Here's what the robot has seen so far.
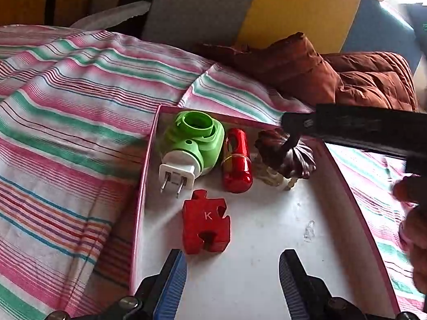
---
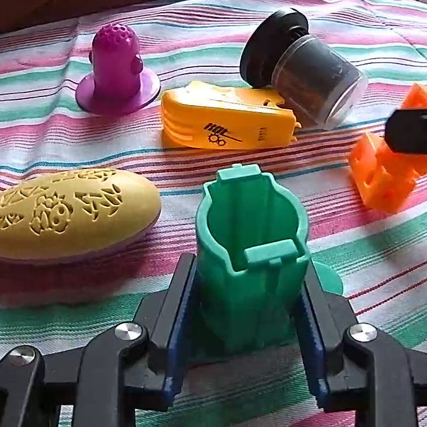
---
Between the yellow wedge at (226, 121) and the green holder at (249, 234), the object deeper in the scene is the yellow wedge.
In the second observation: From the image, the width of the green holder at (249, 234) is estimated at 2.9 centimetres.
